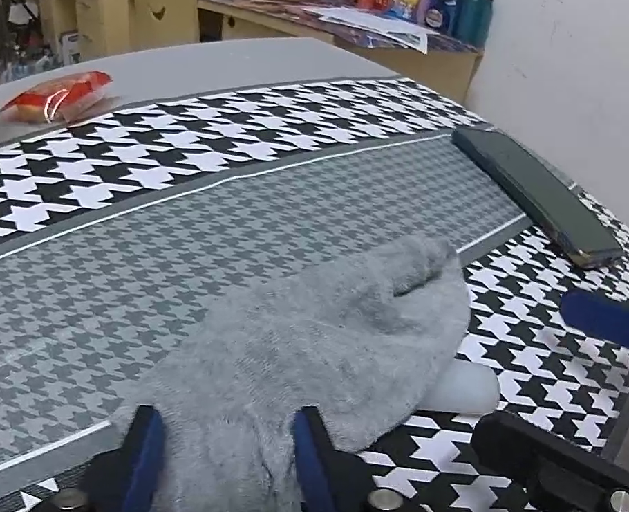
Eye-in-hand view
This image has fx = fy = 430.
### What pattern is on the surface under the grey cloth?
Houndstooth check

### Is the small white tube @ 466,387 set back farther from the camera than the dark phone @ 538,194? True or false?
False.

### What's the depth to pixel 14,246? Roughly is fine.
Roughly 164 millimeters.

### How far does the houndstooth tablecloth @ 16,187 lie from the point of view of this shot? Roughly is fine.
Roughly 199 millimeters.

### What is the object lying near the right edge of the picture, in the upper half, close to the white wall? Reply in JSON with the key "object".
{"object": "smartphone"}

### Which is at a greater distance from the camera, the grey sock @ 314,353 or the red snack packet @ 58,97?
The red snack packet.

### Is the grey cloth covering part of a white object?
Yes, the grey cloth partly covers a white, rounded object.

